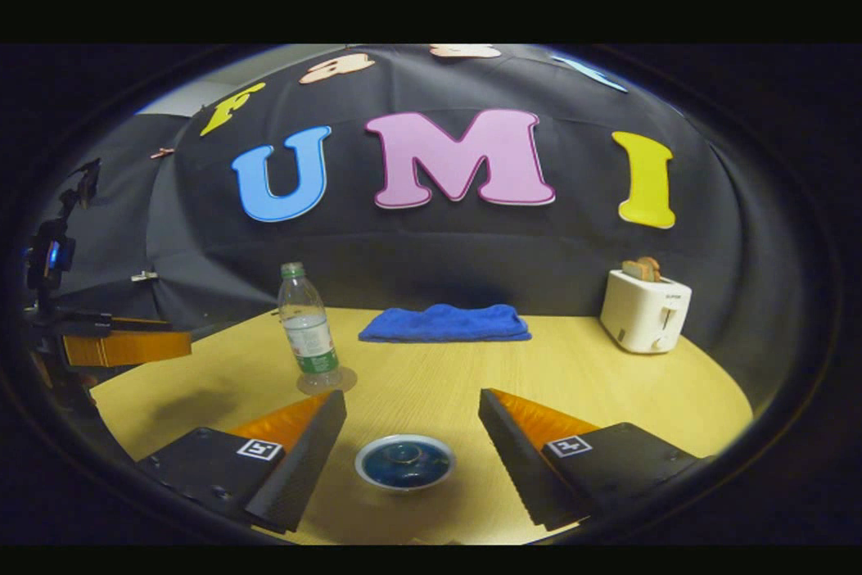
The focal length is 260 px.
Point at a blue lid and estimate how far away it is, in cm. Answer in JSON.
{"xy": [405, 455], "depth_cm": 19.7}
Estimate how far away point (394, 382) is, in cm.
36.6
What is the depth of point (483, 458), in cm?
21.3
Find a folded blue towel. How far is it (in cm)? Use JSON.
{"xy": [446, 323], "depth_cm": 52.1}
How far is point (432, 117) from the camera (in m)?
0.42
